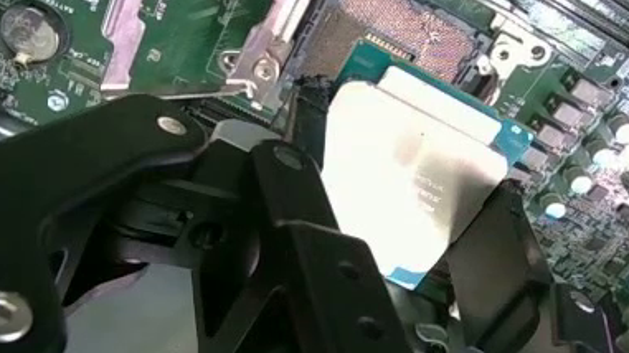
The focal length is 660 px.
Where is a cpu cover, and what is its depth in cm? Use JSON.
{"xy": [134, 0], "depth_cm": 22.3}
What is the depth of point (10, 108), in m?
0.25
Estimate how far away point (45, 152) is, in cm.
8.9
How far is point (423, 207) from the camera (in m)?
0.16
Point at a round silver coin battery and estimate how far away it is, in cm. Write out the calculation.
Pixel: (32, 32)
Endpoints: (8, 47), (58, 14)
Span in the image = sqrt((58 - 8)^2 + (47 - 14)^2) = 60 px
Real span: about 2.2 cm
Distance = focal length * real span / span in the image = 660 * 2.2 / 60 = 24.2 cm
